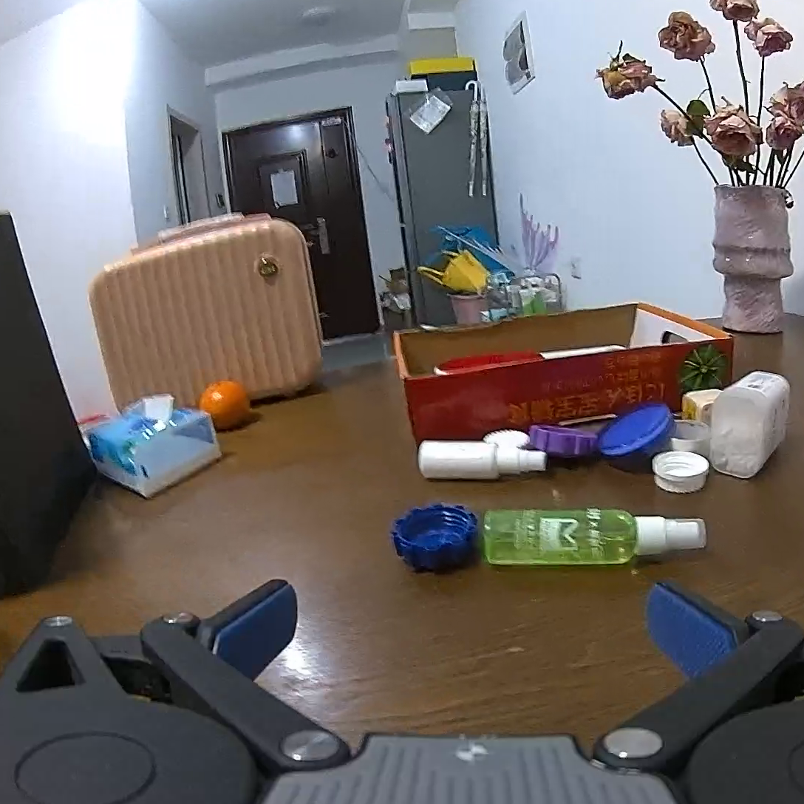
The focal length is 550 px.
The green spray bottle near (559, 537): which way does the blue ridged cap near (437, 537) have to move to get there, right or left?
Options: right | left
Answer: right
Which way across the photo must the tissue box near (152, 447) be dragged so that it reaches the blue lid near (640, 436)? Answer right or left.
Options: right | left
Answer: right
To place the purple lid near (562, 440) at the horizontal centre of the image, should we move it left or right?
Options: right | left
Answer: left
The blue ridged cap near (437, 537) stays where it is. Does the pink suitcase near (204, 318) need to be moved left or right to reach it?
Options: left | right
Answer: right
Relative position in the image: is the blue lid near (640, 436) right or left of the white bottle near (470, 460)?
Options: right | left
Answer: right
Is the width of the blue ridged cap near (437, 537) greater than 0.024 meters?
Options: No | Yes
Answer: Yes
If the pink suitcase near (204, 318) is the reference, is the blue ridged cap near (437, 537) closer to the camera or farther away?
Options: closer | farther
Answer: closer
